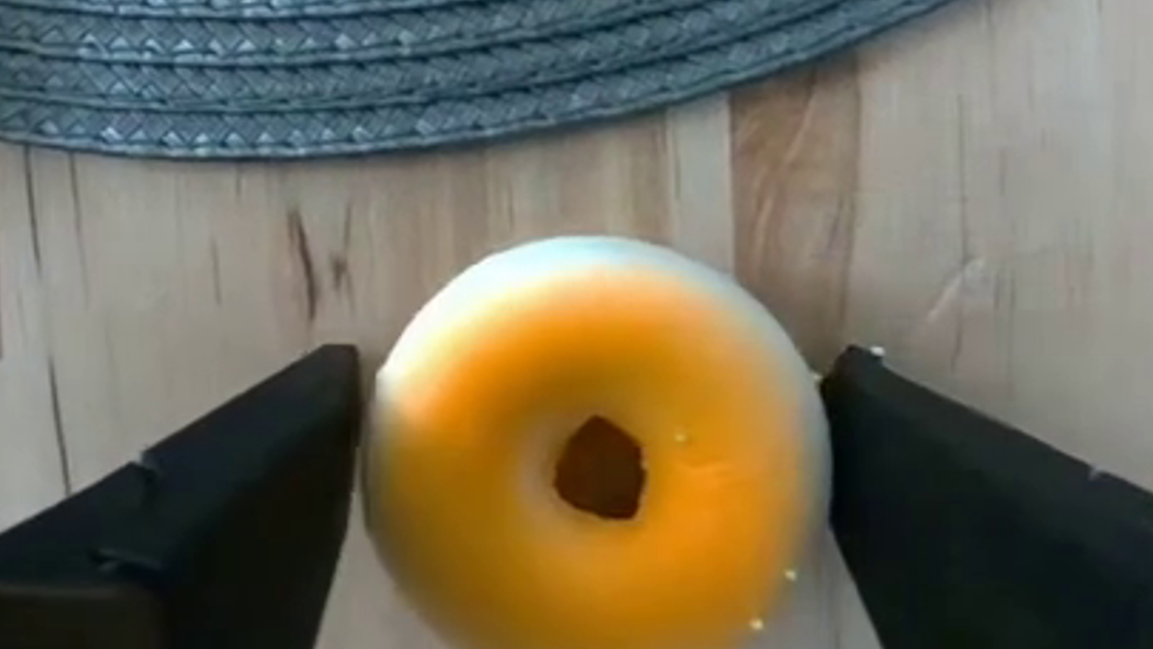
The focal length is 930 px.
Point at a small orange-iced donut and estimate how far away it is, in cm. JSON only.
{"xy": [599, 473], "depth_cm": 9.8}
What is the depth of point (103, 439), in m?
0.114
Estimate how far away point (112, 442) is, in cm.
11.4
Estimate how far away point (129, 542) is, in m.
0.061
